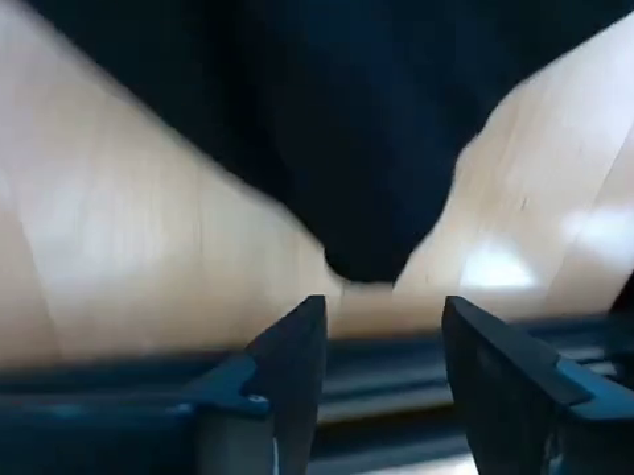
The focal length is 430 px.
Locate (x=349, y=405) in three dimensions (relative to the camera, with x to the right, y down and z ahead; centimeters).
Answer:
(1.2, 6.4, 16.0)

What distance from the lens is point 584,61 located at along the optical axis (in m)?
0.13

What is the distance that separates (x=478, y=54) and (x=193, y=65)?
76 millimetres

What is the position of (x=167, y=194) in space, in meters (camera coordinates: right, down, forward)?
(-0.042, -0.012, 0.121)

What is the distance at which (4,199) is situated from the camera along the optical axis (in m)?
0.11

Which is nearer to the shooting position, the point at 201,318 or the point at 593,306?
the point at 201,318

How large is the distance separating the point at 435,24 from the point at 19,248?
128 millimetres

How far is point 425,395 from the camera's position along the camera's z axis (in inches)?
6.57

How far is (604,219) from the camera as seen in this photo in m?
0.17

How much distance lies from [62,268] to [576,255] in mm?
190

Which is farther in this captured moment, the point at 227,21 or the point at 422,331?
the point at 422,331

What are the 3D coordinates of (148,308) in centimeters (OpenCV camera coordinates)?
(-5.5, 2.3, 14.1)

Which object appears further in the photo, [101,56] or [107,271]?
[107,271]

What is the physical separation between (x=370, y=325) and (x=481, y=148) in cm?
7.9

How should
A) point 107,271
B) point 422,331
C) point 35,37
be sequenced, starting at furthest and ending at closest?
point 422,331 > point 107,271 > point 35,37

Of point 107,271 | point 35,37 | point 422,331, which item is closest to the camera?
point 35,37

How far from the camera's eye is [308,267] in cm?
14.7

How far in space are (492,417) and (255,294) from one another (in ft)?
0.30

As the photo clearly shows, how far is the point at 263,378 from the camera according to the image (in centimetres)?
6.4

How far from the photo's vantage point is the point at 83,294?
0.437 feet

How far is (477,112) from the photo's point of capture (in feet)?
0.42

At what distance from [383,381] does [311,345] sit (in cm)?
9.1

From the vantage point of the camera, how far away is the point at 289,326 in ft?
0.28
